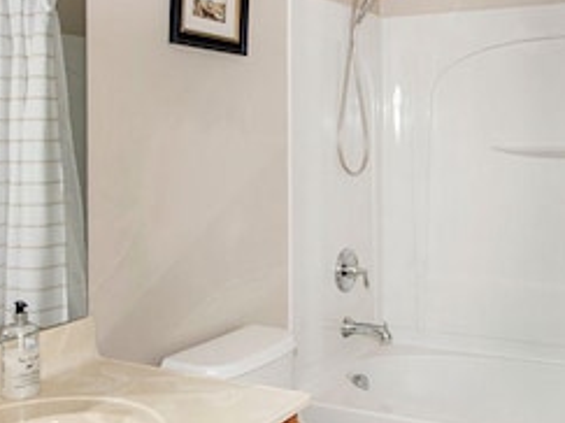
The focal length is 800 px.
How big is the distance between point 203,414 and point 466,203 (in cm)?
211

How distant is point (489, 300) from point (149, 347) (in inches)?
66.9

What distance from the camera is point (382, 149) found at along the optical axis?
139 inches

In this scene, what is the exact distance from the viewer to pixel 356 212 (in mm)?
3348

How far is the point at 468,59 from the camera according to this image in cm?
335

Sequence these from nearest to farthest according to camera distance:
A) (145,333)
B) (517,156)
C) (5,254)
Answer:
(5,254)
(145,333)
(517,156)

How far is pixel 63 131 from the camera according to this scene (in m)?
1.92

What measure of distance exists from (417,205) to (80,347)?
1.93 meters

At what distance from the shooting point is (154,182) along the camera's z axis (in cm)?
221

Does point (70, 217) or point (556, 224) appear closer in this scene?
point (70, 217)

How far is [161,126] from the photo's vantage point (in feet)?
7.32

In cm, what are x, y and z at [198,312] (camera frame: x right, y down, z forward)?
(-24, 30, 238)

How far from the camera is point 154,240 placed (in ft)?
7.26

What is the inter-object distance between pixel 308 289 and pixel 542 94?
125cm

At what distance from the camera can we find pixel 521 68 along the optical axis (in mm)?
3242

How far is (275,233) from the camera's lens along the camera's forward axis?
109 inches

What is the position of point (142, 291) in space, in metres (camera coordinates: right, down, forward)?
(-0.37, 0.22, 2.18)

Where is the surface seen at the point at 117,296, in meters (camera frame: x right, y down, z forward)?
(-0.42, 0.22, 2.10)

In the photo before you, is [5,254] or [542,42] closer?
[5,254]

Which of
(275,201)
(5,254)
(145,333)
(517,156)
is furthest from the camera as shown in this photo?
(517,156)

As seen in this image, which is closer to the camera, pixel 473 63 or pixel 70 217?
pixel 70 217

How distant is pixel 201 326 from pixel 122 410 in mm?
791

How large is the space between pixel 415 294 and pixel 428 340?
21cm
